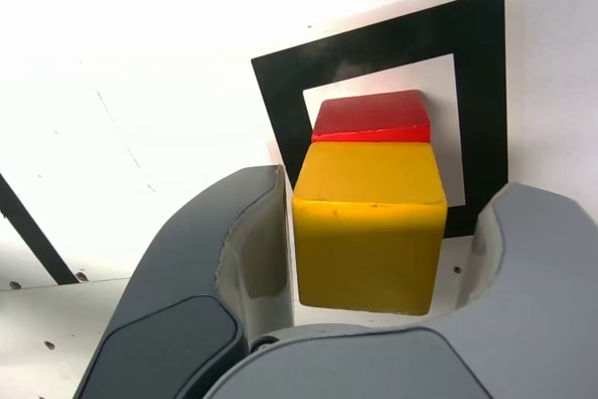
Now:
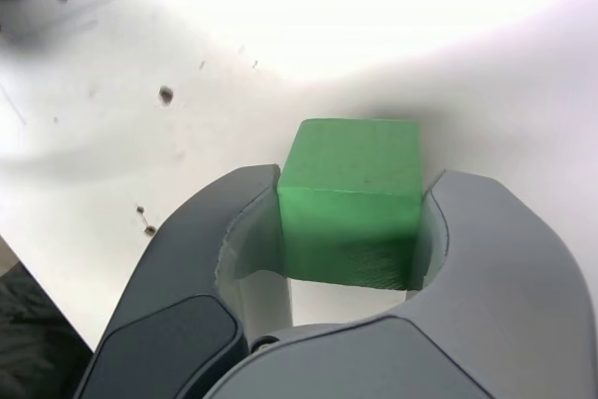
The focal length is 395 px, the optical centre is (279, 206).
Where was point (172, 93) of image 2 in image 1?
[53, 344]
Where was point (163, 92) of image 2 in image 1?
[46, 342]
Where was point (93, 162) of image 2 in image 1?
[0, 367]
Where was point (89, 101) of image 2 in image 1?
out of view
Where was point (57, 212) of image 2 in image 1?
out of view
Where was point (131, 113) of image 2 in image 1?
[24, 348]
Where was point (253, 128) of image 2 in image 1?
hidden
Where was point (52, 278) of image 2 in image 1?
out of view
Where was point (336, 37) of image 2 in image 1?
hidden
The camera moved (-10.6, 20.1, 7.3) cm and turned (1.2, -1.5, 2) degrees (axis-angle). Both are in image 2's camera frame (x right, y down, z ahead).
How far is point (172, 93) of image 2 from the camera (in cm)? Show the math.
Match in image 1: (53, 344)
Lens distortion: small
With the camera's turn undone = (53, 344) rotated by (-1.2, 1.5, -2) degrees = (70, 359)
Parallax in y = 359 − 93 = 266 px
Pixels from centre = 359 − 206 = 153 px
Depth = (focal length × move down − pixels from centre × move ahead) ÷ parallax = (395 × 20.1 − 153 × 7.3) ÷ 266 = (7939.5 − 1116.9) ÷ 266 = 6822.6 ÷ 266 = 25.6 cm
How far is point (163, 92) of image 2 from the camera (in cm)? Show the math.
Match in image 1: (46, 342)
Lens distortion: small
With the camera's turn undone = (46, 342) rotated by (-1.2, 1.5, -2) degrees = (63, 357)
Parallax in y = 357 − 92 = 265 px
Pixels from centre = 357 − 206 = 151 px
Depth = (focal length × move down − pixels from centre × move ahead) ÷ parallax = (395 × 20.1 − 151 × 7.3) ÷ 265 = (7939.5 − 1102.3) ÷ 265 = 6837.2 ÷ 265 = 25.8 cm
